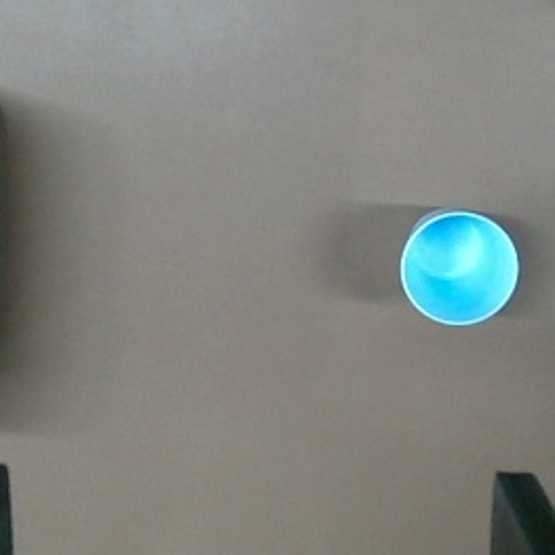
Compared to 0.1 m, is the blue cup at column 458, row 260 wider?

no

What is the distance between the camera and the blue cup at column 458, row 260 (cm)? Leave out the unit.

61.5

